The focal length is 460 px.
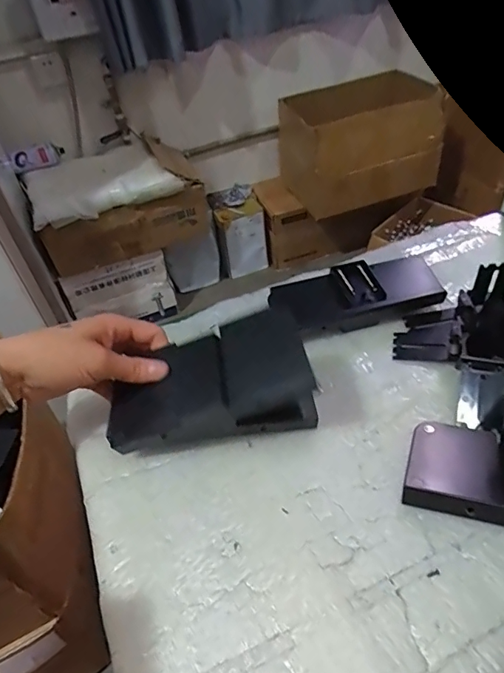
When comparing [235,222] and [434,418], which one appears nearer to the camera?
[434,418]

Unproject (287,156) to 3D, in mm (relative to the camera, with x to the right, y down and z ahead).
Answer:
(124, -635, 1638)

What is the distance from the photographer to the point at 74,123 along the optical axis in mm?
1470

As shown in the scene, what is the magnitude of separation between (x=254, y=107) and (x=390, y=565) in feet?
5.386

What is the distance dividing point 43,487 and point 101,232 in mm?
823

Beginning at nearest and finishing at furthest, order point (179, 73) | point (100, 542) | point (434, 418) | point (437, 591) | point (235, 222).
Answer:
point (437, 591) → point (100, 542) → point (434, 418) → point (179, 73) → point (235, 222)

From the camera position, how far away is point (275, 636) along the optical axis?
284mm

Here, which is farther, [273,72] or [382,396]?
[273,72]

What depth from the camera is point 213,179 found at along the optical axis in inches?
70.46

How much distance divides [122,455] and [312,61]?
1.588 metres

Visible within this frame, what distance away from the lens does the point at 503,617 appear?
277 mm

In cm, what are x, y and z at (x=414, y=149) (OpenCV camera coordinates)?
(53.0, -61.2, 151.5)

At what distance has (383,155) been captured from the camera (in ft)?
4.966

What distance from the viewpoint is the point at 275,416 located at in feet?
1.207

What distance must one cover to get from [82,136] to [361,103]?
970 millimetres

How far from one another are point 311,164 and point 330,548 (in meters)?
1.379

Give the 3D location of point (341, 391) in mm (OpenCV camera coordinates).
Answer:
(78, 48, 405)

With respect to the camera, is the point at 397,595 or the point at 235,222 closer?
the point at 397,595

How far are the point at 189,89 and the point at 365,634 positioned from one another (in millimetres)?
1613

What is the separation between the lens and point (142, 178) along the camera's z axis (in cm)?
135.0

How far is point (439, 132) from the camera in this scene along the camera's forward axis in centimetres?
148.0

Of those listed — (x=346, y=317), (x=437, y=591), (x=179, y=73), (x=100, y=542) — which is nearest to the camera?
(x=437, y=591)

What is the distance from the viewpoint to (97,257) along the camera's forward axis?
4.806ft
